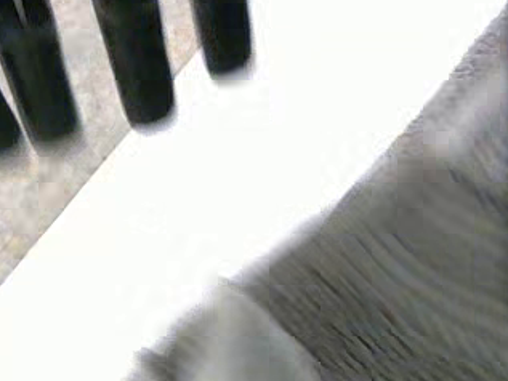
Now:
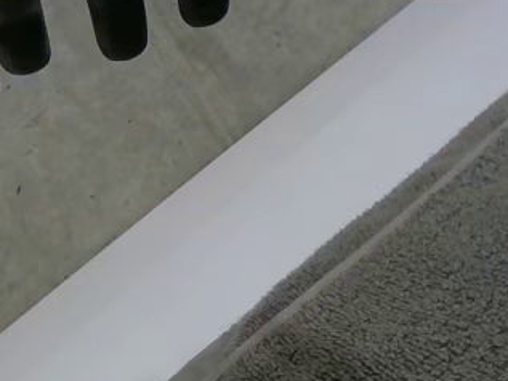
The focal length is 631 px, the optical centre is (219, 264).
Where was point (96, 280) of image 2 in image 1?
[146, 149]
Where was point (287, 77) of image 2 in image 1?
out of view
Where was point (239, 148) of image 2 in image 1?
out of view
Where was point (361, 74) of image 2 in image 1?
out of view
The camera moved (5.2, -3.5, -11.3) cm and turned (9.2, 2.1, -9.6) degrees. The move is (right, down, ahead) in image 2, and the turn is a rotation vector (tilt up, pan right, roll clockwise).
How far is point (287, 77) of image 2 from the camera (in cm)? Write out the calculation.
Same point in image 1: out of view, so can't triangulate
Depth ~ 70.6 cm
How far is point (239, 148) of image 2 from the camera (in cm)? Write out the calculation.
Same point in image 1: out of view, so can't triangulate
Depth ~ 66.0 cm
